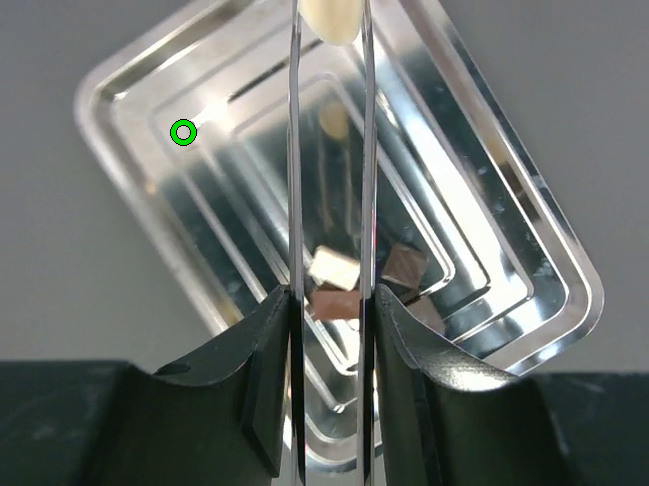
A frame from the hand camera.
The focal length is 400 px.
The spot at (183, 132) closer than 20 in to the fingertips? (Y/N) Y
